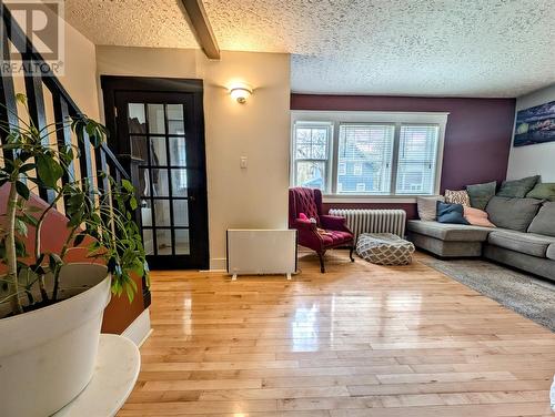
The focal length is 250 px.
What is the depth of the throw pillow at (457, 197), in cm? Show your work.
Edge pixels: (444, 197), (469, 198)
Actual size ≈ 39.5 cm
Apparent size = √((469 - 444)² + (198 - 197)²) = 25 px
Distance = focal length · actual size / apparent size = 250 · 39.5 / 25 = 395.0 cm
